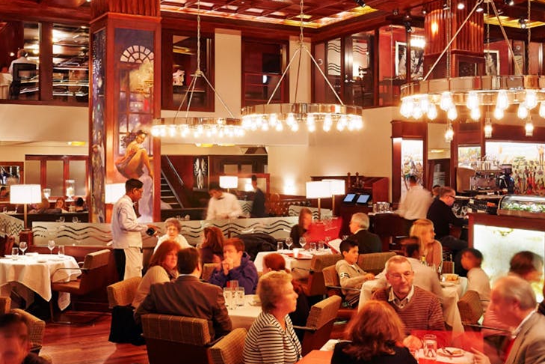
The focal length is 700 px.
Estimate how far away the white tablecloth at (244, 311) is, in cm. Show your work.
Edges: (245, 295), (245, 328)
True span ≈ 26.4 cm
Apparent span = 328 − 295 = 33 px
Depth = focal length × true span ÷ apparent span = 700 × 26.4 ÷ 33 = 560.0 cm
